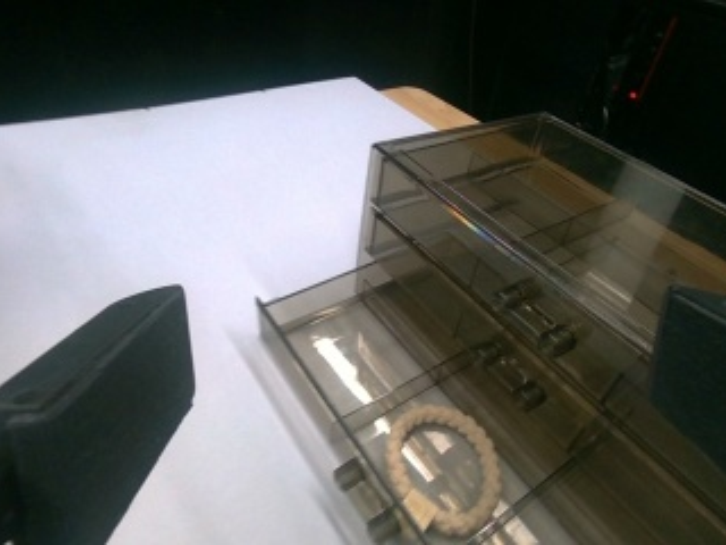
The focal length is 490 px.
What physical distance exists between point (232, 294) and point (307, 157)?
18.9cm

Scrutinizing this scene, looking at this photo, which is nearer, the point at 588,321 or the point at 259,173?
the point at 588,321

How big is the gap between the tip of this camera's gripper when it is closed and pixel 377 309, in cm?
18.0

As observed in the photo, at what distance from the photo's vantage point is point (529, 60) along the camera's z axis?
1609mm

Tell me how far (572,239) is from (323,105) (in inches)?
14.40

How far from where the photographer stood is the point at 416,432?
0.785ft

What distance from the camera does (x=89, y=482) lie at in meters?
0.061

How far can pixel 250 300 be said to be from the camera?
301 mm

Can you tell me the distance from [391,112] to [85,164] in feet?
1.027

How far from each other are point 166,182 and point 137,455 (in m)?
0.355

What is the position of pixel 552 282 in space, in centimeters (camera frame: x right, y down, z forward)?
(7.0, 0.4, 18.1)

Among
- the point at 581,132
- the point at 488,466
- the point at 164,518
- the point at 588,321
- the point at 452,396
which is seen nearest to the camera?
the point at 588,321

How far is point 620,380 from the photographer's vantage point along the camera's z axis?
0.169 meters

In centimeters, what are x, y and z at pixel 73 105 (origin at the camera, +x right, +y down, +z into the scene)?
(-30.0, -17.3, 51.0)

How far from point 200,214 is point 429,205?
20.3 centimetres

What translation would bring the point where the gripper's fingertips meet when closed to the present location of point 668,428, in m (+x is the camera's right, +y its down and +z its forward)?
(0.090, 0.044, 0.047)

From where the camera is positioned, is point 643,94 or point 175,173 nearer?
point 175,173

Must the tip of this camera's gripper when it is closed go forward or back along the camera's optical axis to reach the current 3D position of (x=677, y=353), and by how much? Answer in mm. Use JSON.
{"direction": "back", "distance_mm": 31}

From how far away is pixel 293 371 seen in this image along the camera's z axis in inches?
9.83

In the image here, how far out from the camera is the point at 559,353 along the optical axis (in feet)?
0.597

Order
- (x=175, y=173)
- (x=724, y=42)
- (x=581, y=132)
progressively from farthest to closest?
1. (x=724, y=42)
2. (x=175, y=173)
3. (x=581, y=132)

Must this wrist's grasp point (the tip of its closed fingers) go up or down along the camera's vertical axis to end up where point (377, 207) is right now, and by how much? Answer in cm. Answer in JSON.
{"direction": "up", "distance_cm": 4.1}

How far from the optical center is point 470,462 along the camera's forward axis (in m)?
0.229

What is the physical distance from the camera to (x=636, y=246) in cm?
26.9

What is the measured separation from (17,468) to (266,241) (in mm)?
301

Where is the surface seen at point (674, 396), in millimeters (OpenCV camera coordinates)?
(53, 21, 82)
